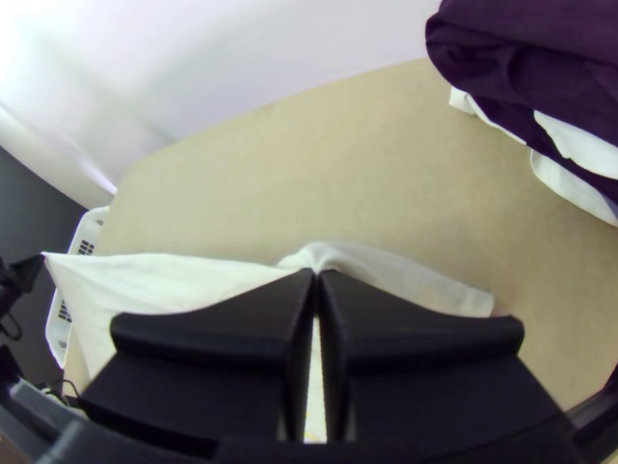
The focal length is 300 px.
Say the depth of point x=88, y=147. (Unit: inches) 32.8 inches
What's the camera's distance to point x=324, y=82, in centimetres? 50.0 centimetres
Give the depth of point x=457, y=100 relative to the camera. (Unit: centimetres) 24.1 centimetres
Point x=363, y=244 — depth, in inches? 10.6 inches
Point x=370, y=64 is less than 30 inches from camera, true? Yes
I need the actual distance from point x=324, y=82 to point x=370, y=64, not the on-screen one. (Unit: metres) 0.097 metres
